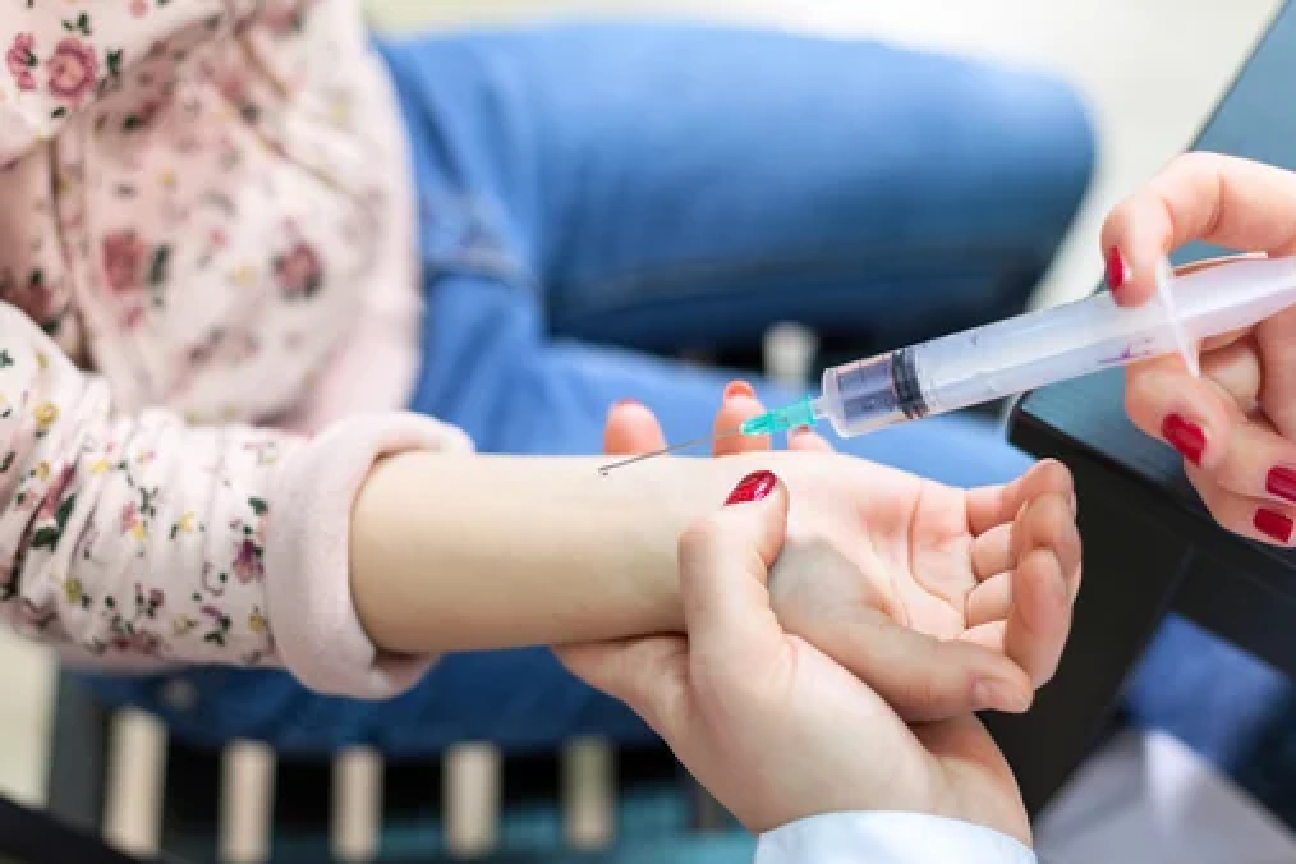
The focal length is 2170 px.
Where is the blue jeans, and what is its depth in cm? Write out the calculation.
Location: (676, 264)
Opposite edges: (154, 709), (944, 57)
Size in the image = √((944 - 154)² + (709 - 57)²) = 1024 px
Physical size ≈ 33.1 cm
Depth = focal length × physical size / size in the image = 2170 × 33.1 / 1024 = 70.1 cm
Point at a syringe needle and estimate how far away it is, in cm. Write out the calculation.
Location: (668, 451)
Opposite edges: (599, 471), (737, 430)
Size in the image = √((737 - 599)² + (471 - 430)²) = 144 px
Physical size ≈ 3.4 cm
Depth = focal length × physical size / size in the image = 2170 × 3.4 / 144 = 51.2 cm
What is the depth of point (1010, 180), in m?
0.715
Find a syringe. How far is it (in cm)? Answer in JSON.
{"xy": [1039, 348], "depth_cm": 47.7}
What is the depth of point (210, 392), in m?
0.588
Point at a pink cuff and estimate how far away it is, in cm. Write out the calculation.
Location: (325, 555)
Opposite edges: (318, 691), (356, 417)
Size in the image = √((356 - 318)² + (691 - 417)²) = 277 px
Physical size ≈ 6.6 cm
Depth = focal length × physical size / size in the image = 2170 × 6.6 / 277 = 51.7 cm
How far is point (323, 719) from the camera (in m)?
0.632
